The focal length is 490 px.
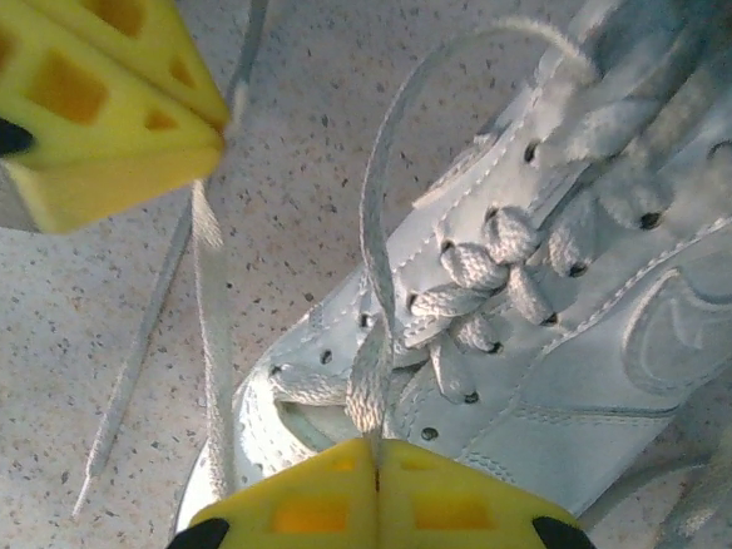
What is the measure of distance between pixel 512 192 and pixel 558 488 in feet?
0.269

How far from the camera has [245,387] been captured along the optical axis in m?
0.130

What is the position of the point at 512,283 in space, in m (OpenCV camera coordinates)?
(0.027, 0.002, 0.090)

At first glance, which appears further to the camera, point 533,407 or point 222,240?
point 222,240

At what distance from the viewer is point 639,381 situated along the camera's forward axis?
0.353 ft

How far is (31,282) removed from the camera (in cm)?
23.9

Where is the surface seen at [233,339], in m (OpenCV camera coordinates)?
(-0.054, 0.027, 0.202)

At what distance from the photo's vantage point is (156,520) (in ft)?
0.652

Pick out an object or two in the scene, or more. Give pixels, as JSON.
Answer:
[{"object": "lace", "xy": [367, 230]}]

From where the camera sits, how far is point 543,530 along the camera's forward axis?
2.34 inches

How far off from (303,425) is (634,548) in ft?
0.383

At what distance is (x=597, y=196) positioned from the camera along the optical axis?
0.078m

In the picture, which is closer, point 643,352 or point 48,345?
point 643,352

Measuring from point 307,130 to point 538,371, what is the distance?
146mm

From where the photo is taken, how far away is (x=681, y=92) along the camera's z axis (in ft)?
0.229

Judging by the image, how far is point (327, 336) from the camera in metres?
0.117

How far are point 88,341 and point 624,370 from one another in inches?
8.59

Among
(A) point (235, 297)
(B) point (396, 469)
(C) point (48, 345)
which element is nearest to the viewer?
(B) point (396, 469)
